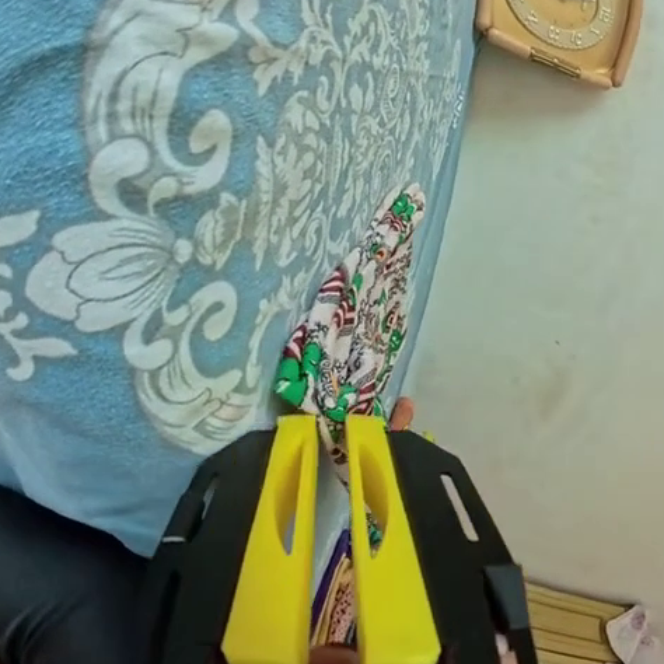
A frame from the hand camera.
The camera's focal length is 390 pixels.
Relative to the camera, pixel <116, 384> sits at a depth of 4.3 inches.
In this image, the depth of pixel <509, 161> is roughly 36.0 inches.
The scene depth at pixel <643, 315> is 37.4 inches.
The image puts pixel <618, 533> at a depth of 52.7 inches.
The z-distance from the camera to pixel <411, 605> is 2.3 inches.
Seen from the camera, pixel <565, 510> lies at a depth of 55.2 inches.
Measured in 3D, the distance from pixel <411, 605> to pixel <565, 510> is 71.1 inches.
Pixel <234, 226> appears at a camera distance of 4.8 inches.
